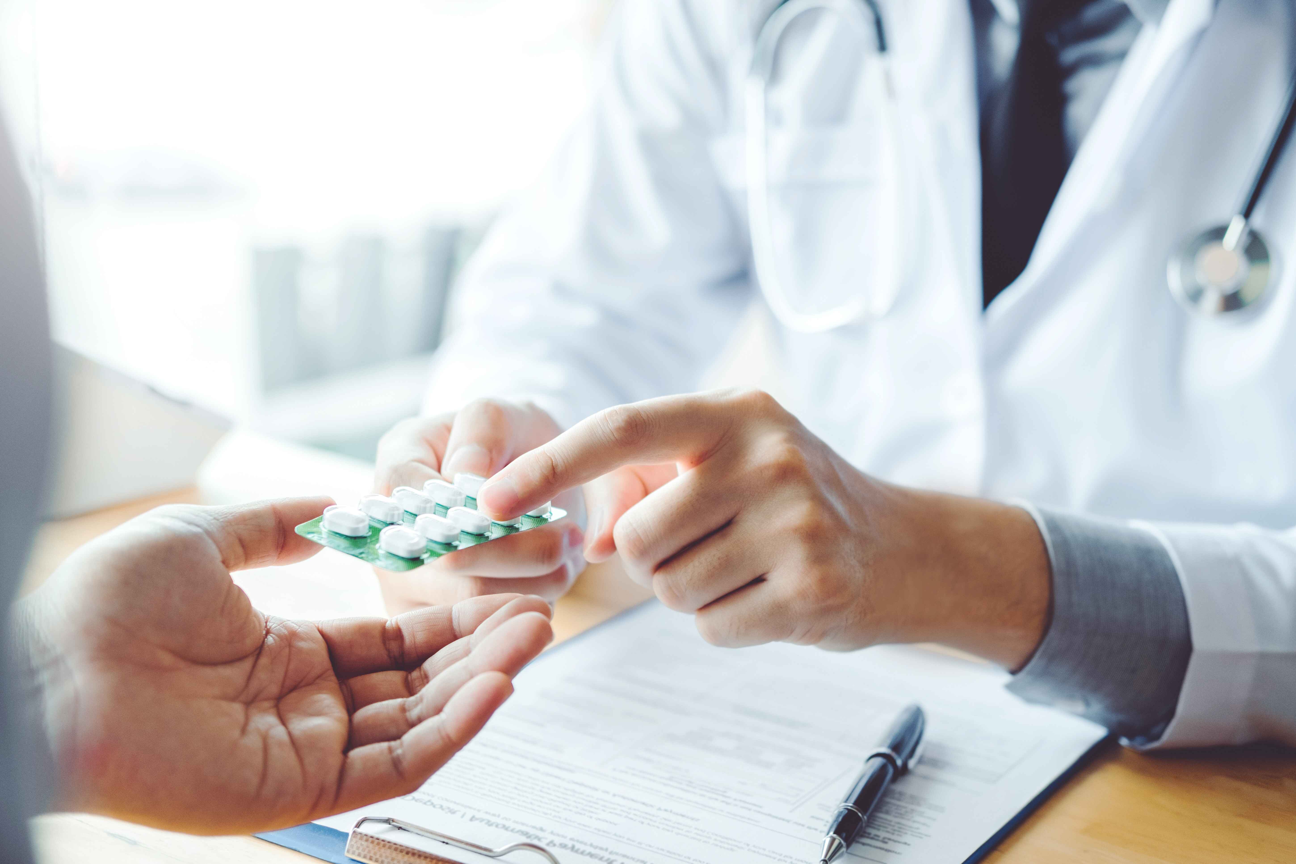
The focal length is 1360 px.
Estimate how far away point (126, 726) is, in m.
0.36
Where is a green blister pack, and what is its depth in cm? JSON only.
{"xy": [408, 520], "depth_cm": 43.1}
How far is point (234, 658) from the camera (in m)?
0.40
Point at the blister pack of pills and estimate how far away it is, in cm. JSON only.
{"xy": [416, 524], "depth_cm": 41.9}
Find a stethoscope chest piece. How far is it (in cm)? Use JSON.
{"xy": [1221, 271], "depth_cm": 56.6}
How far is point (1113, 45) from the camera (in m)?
0.61
